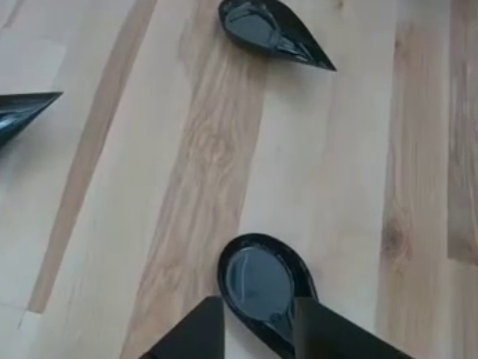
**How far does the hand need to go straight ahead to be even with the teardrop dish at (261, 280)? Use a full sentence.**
Only counting the approach direction, the teardrop dish at (261, 280) is forward of the fingertip plane by 12.5 centimeters.

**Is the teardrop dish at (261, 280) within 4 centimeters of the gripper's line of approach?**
No.

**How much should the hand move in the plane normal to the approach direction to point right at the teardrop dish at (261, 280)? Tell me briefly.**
It's 1.3 centimeters right and 5.1 centimeters down.

